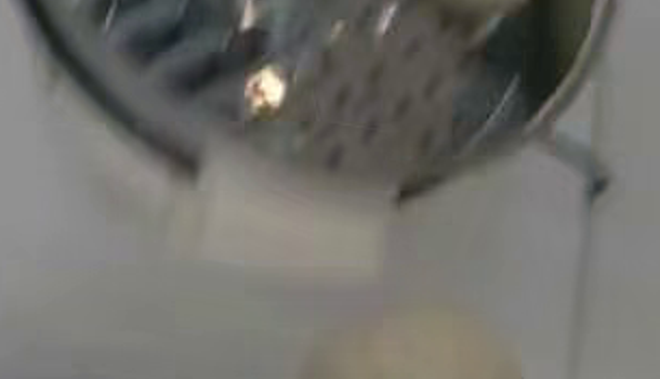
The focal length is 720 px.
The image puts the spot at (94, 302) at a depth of 17.5 in.
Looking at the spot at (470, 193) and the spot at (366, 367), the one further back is the spot at (470, 193).
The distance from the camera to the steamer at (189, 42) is 13.6 in.
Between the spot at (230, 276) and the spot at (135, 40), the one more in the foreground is the spot at (135, 40).
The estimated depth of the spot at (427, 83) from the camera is 15.1 in.
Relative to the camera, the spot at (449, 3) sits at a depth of 15.4 in.
